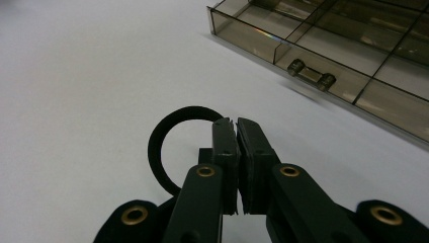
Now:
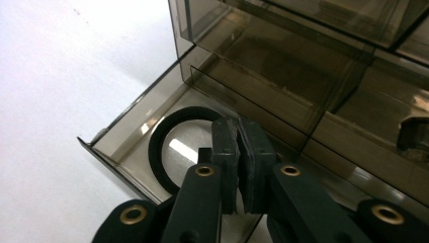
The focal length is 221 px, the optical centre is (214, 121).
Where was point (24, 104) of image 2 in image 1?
[164, 17]
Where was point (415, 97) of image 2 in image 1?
out of view
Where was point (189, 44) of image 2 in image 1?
out of view
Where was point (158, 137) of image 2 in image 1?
on the gripper
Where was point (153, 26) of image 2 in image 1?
out of view
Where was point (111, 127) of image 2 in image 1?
[220, 4]
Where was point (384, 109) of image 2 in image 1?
out of view
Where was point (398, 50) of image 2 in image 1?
on the gripper
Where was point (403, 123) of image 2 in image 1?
out of view
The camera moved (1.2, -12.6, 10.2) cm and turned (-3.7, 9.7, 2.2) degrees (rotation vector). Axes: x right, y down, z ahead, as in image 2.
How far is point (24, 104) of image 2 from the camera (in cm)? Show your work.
Match in image 1: (164, 17)
Lens distortion: small
Without the rotation = (164, 17) rotated by (3.7, -9.7, -2.2) degrees = (115, -5)
Parallax in y = -5 - 104 = -109 px
Pixels from centre = -5 - 121 = -126 px
Depth = (focal length * move down - pixels from centre * move ahead) / parallax = (221 * (-12.6) - (-126) * 10.2) / (-109) = (-2784.6 - (-1285.2)) / (-109) = -1499.4 / (-109) = 13.8 cm
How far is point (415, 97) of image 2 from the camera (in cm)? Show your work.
Match in image 1: out of view, so can't triangulate
Depth by eye: about 6.5 cm
